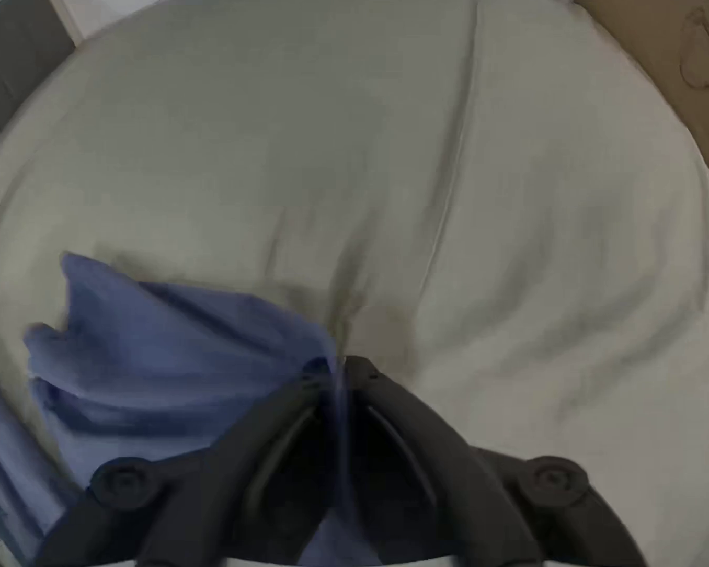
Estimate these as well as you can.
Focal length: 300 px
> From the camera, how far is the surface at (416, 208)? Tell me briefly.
Roughly 147 millimetres from the viewpoint.
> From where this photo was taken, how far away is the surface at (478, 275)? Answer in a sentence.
The depth is 134 millimetres.
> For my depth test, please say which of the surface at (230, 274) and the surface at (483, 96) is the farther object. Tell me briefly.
The surface at (483, 96), I'd say.
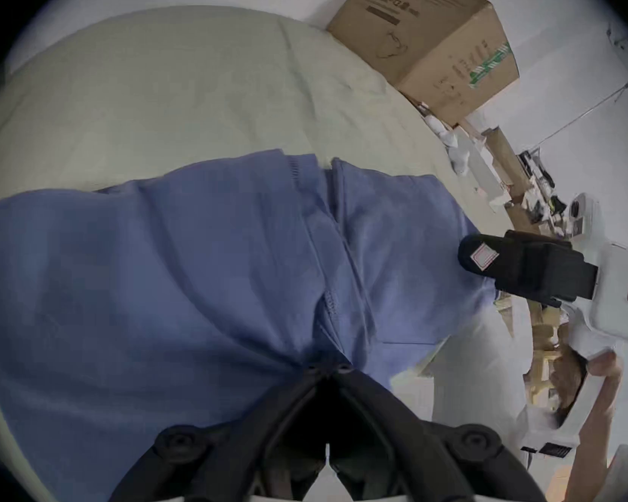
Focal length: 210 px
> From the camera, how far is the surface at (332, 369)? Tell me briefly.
Roughly 83 millimetres from the viewpoint.
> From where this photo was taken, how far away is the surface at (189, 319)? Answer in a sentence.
The depth is 81 millimetres.
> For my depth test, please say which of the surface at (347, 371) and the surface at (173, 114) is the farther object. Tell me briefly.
The surface at (173, 114), I'd say.
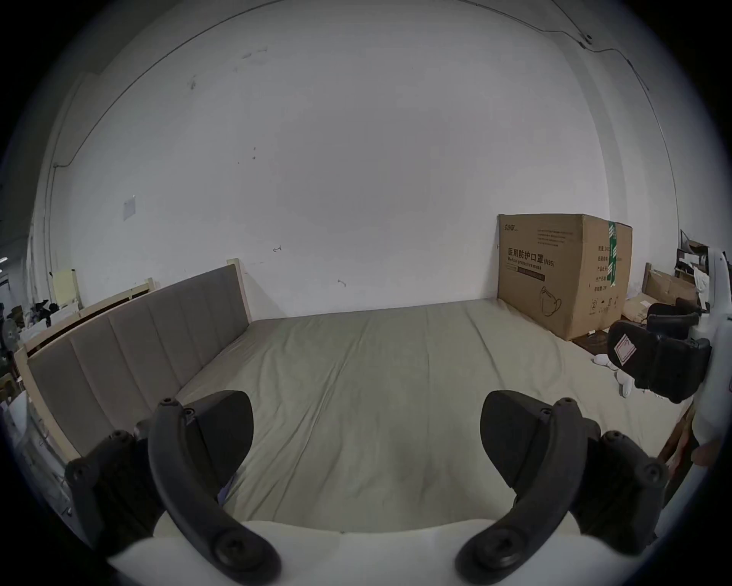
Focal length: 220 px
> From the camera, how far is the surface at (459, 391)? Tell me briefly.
Roughly 513 millimetres from the viewpoint.
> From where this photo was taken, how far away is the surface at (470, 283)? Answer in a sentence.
The depth is 1151 millimetres.
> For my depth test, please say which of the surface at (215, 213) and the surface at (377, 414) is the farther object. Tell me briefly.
The surface at (215, 213), I'd say.
